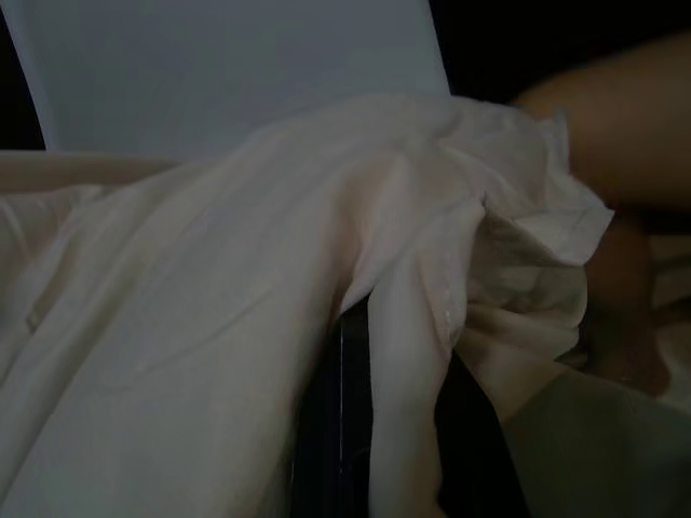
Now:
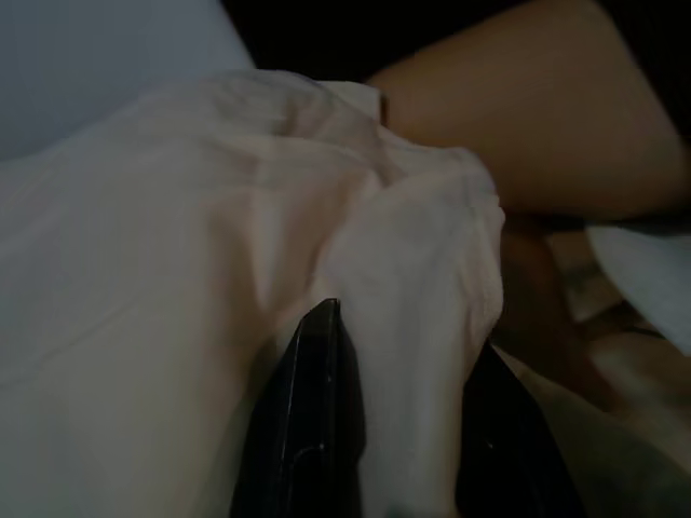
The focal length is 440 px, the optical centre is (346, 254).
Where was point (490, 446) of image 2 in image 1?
on the gripper
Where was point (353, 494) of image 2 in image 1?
on the gripper
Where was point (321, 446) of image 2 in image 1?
on the gripper
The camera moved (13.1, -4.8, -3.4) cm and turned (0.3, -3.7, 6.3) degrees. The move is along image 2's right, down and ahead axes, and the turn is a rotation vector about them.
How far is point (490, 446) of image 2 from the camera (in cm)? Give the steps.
In image 1: it moves with the camera, so can't triangulate
Depth ≈ 6.6 cm
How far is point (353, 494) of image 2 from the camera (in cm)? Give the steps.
In image 1: it moves with the camera, so can't triangulate
Depth ≈ 6.5 cm
